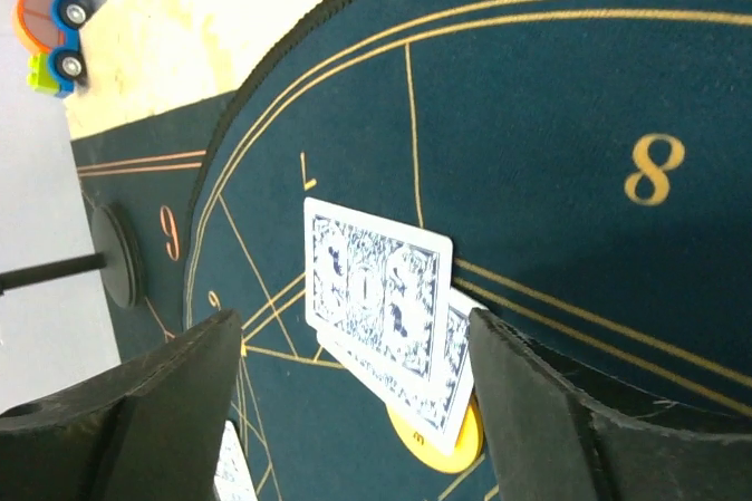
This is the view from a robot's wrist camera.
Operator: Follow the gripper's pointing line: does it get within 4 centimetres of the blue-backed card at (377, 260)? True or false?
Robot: True
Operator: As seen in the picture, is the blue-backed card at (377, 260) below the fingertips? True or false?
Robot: False.
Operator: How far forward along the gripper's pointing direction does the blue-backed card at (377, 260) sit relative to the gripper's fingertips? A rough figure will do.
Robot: That'd be 5 centimetres.
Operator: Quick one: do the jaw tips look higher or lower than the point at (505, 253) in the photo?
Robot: The jaw tips are lower in the photo.
